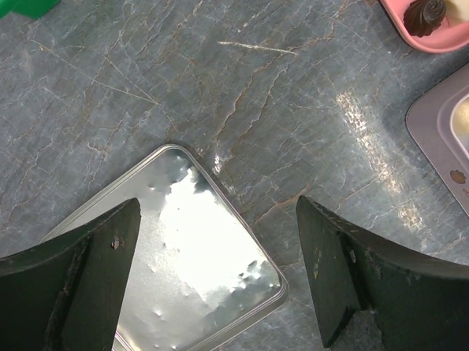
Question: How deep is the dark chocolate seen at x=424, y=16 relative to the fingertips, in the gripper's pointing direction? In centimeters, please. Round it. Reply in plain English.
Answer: Along the gripper's pointing direction, the dark chocolate seen at x=424, y=16 lies ahead of the fingertips by 15 cm.

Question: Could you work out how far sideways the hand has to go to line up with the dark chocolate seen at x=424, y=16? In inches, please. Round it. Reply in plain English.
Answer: Compared with the fingertips, the dark chocolate seen at x=424, y=16 sits off to the side by 6 in right.

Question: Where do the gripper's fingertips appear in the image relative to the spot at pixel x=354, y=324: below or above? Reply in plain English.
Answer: The gripper's fingertips appear above the spot at pixel x=354, y=324 in the image.

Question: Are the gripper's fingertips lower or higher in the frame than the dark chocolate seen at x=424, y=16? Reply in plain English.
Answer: In the frame, the gripper's fingertips appear lower than the dark chocolate seen at x=424, y=16.

